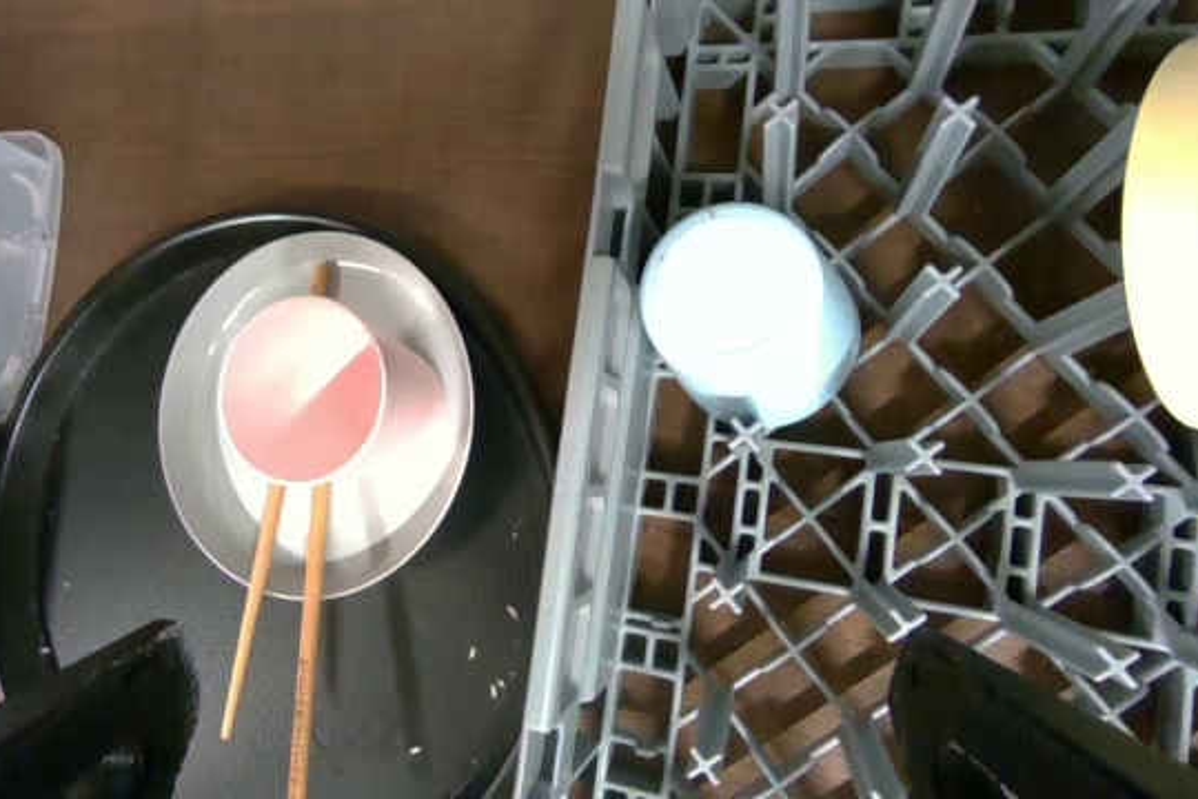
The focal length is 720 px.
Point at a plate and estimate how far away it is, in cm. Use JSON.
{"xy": [389, 500], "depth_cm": 36.5}
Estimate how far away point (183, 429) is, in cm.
39.7
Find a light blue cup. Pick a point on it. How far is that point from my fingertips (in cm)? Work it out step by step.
Where the fingertips would meet: at (531, 662), depth ≈ 9.5 cm
Light blue cup: at (744, 296), depth ≈ 22.1 cm
Forward = object depth - fingertip depth = 22.1 - 9.5 = 12.6 cm
Right of the fingertips ≈ 6.5 cm
Down from the fingertips ≈ -6.6 cm
Distance = sqrt(forward^2 + right^2 + down^2) = sqrt(12.6^2 + 6.5^2 + (-6.6)^2) = 15.6 cm
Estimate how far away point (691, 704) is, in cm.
30.6
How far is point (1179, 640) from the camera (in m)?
0.249
